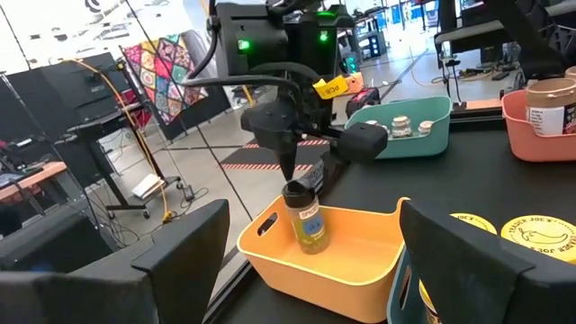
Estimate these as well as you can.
* **more remote of pixel [40, 23] and pixel [485, 128]:** pixel [40, 23]
* **range offset pixel [87, 141] behind pixel [494, 292] (m):** 2.51
* **depth at pixel [38, 42] (m):** 3.32
* **pixel [132, 253] camera distance (m):** 0.06
* **estimated 3D distance, pixel [38, 42] to pixel [87, 141] (m):** 1.78
